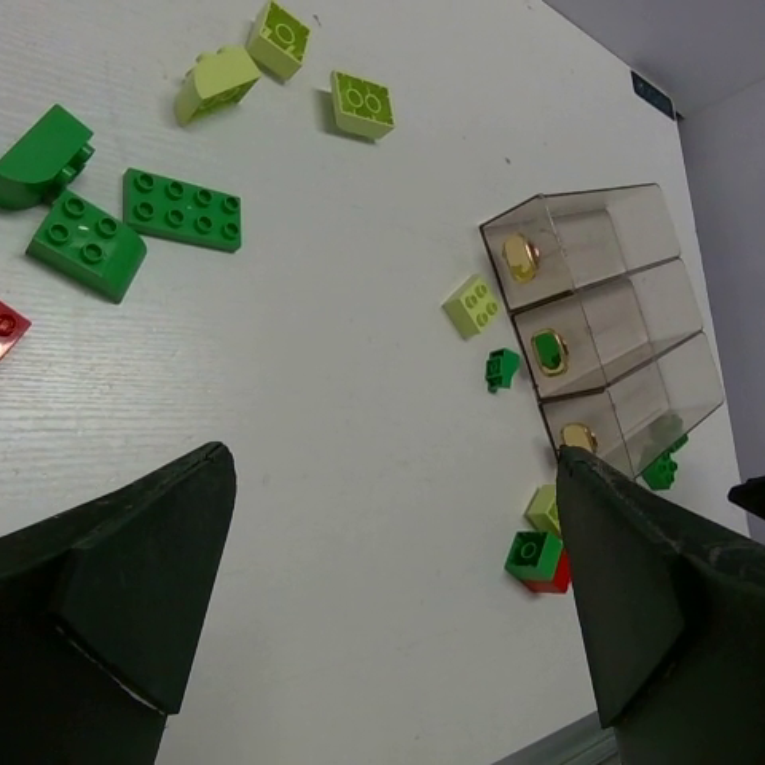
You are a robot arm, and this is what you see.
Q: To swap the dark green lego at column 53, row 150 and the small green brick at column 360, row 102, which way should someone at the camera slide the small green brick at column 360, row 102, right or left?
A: left
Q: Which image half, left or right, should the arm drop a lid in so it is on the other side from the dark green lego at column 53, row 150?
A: right
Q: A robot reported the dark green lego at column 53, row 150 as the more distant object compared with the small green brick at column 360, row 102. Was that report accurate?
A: no
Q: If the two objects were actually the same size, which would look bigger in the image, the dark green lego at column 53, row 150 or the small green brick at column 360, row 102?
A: the dark green lego
